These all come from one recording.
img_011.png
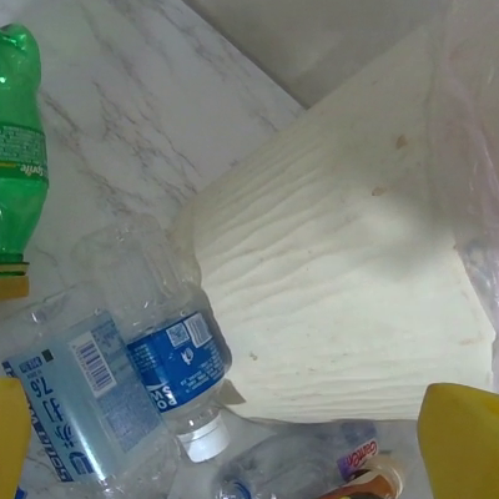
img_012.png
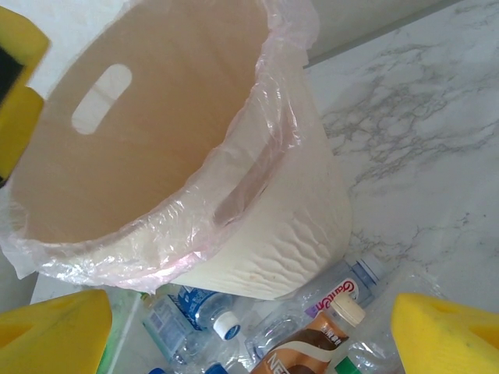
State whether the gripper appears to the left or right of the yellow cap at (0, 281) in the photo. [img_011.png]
Right.
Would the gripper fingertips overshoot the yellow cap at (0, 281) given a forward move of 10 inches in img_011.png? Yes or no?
Yes.
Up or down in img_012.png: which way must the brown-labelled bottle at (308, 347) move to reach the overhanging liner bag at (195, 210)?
Up.
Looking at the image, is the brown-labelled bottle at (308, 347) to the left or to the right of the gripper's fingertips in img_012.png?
Right.
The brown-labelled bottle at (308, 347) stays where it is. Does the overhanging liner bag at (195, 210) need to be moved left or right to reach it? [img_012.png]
Right.
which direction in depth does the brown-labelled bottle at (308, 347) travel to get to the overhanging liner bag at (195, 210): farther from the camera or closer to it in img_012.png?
Closer.
